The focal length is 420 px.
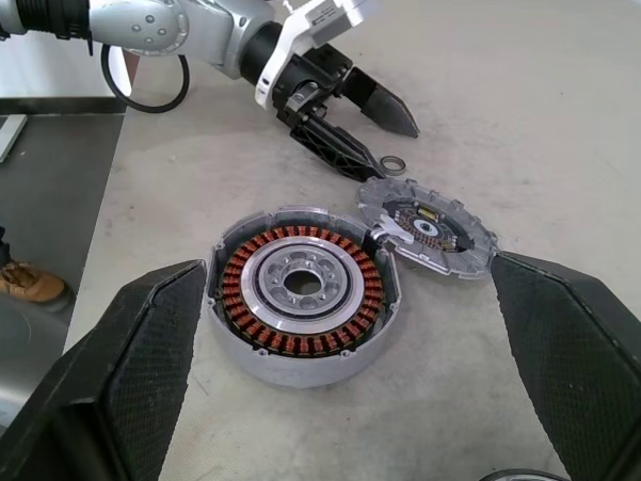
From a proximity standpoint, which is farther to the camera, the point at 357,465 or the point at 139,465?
the point at 357,465

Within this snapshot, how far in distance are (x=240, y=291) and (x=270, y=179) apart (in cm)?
10.9

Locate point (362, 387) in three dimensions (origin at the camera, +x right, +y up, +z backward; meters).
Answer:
(0.019, -0.067, -0.191)

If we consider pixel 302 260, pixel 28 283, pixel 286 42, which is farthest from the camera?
pixel 28 283

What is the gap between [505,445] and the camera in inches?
6.93

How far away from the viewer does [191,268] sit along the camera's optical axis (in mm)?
94

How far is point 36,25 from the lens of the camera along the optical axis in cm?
26.2

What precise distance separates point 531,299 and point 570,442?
0.084 ft

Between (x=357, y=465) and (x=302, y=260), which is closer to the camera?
(x=357, y=465)

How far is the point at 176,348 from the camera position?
8.1cm

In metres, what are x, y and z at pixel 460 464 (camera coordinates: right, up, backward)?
(0.057, -0.091, -0.171)

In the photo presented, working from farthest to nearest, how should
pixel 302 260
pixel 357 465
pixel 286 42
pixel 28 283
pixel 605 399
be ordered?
pixel 28 283
pixel 286 42
pixel 302 260
pixel 357 465
pixel 605 399

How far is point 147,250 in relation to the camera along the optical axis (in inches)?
9.55

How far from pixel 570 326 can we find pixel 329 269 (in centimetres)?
15.3

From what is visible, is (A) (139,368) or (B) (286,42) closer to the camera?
(A) (139,368)

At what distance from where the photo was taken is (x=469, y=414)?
18.5 cm

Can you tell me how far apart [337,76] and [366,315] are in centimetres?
18.9

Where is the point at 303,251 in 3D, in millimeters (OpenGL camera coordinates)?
(-9, -6, -223)

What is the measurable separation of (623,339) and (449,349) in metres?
0.149

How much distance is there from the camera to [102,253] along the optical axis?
0.790ft

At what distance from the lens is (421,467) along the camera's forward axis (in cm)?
17.0

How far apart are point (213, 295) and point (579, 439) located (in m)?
0.173

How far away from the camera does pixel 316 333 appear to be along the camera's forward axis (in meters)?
0.191
